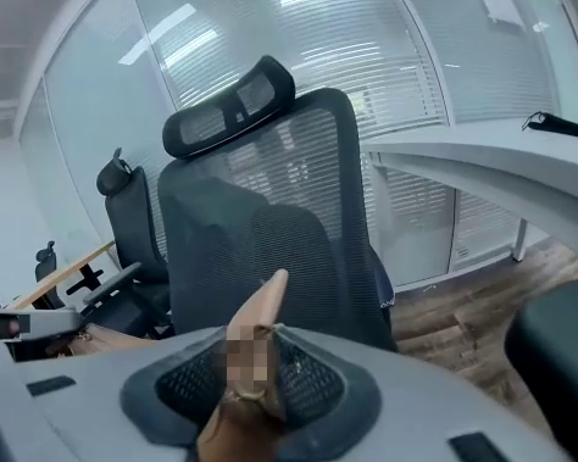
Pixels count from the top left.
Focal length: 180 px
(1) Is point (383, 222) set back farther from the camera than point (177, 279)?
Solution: Yes
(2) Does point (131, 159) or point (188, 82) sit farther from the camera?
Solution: Point (131, 159)
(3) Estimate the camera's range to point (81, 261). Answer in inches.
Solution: 19.0 inches
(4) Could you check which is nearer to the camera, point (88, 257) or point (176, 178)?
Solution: Point (176, 178)
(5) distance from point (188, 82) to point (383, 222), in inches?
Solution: 38.9 inches
